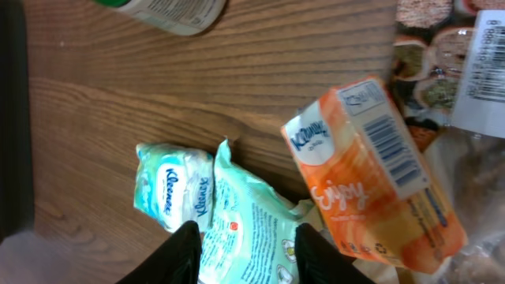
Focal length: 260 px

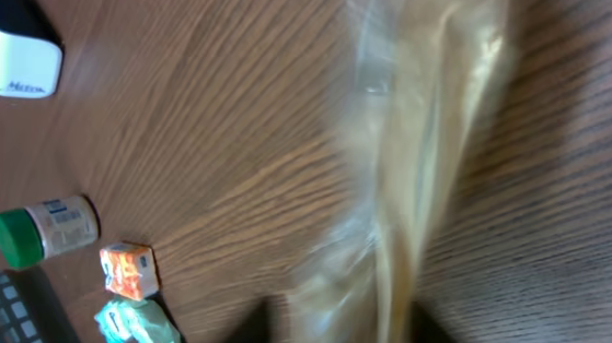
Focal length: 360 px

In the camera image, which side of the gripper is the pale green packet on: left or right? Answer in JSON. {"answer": "left"}
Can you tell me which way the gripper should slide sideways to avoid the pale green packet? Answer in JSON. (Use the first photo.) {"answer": "right"}
